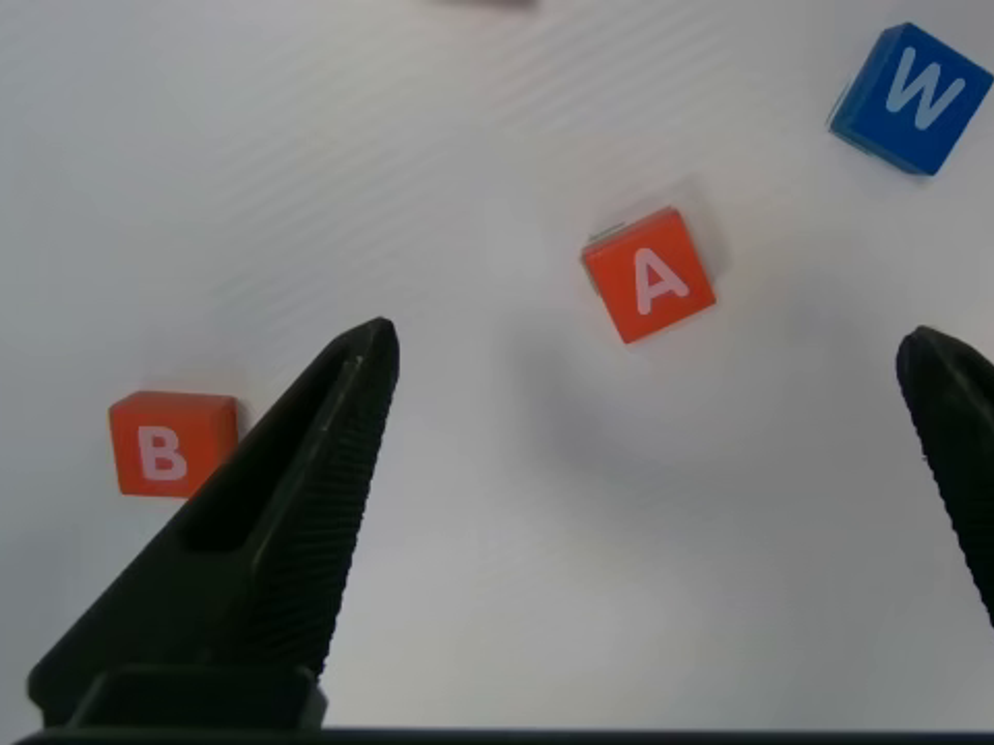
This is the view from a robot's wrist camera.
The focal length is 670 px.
Operator: I'm wondering whether the block at (918, 92) is less wide than 0.014 m. (yes/no)
Robot: no
